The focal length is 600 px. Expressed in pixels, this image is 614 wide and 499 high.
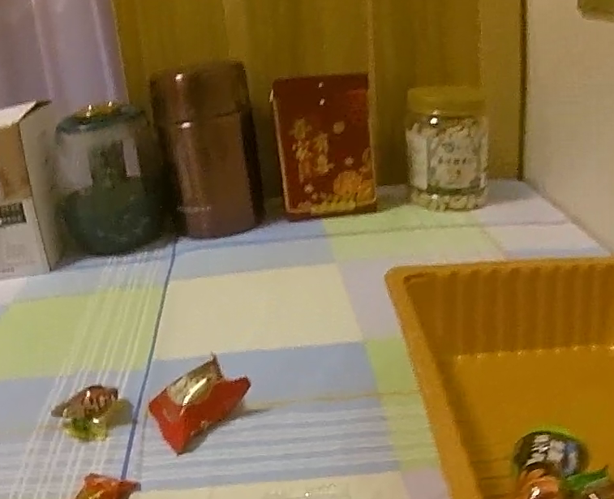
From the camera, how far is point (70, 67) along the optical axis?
4.860 feet

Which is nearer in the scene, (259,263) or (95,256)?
(259,263)

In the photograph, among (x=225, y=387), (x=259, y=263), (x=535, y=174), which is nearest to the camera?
(x=225, y=387)

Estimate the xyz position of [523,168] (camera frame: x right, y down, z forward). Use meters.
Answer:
(0.300, -0.124, 0.815)

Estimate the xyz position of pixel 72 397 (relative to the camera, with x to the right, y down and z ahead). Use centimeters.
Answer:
(-16.7, 10.1, 40.2)

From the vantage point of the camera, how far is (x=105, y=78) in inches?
58.10

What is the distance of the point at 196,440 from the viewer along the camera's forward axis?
0.381 m

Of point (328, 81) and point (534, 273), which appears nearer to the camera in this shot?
point (534, 273)

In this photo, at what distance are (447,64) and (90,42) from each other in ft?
3.412

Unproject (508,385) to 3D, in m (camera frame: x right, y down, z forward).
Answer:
(0.143, 0.090, 0.406)

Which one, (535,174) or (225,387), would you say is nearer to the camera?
(225,387)

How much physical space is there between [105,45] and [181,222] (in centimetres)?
95.4

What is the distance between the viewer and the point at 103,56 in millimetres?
1451

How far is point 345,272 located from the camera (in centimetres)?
58.8

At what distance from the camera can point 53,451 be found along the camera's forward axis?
0.379m

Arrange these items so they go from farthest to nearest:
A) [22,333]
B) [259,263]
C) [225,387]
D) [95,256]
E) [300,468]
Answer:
[95,256] > [259,263] > [22,333] > [225,387] > [300,468]

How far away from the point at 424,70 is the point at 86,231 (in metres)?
0.457

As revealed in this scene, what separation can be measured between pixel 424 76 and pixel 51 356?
553mm

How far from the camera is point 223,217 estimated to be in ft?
2.274

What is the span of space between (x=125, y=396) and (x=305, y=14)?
19.88 inches

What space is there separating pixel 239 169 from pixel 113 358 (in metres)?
0.282

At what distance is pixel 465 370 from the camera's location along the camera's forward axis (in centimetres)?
42.5

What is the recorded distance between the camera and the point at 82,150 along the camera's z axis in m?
0.643
